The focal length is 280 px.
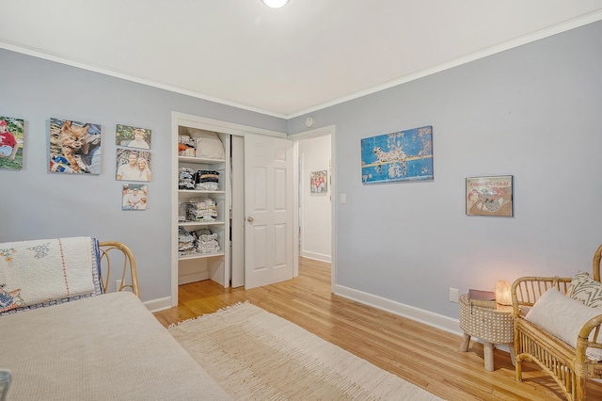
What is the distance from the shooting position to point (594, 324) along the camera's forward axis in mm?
1326

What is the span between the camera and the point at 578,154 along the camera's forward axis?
1.97m

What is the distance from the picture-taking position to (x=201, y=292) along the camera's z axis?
367cm

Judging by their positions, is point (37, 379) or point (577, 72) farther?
point (577, 72)

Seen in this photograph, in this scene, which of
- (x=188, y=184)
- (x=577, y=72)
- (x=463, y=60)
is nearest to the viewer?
(x=577, y=72)

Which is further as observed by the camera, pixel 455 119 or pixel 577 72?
pixel 455 119

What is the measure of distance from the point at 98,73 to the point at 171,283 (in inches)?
88.3

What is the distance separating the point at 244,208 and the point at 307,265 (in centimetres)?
185

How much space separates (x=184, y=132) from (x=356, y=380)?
11.9ft

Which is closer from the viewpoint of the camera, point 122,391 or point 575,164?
point 122,391

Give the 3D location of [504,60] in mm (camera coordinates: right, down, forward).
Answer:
(1645, -1129, 2273)

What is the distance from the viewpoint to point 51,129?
242 centimetres

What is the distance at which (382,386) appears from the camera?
1812 millimetres

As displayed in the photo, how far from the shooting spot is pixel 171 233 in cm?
313

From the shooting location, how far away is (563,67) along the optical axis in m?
2.02

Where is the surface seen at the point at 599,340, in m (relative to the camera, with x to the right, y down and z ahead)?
(1.51, 0.71, 1.42)

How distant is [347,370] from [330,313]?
3.21 ft

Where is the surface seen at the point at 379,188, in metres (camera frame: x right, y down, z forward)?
(0.87, -0.13, 3.12)

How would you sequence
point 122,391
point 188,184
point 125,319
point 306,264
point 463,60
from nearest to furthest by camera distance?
1. point 122,391
2. point 125,319
3. point 463,60
4. point 188,184
5. point 306,264

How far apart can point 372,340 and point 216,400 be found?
1.91 metres

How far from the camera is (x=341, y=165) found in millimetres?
3496

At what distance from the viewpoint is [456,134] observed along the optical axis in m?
2.54

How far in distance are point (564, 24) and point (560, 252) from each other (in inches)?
64.0
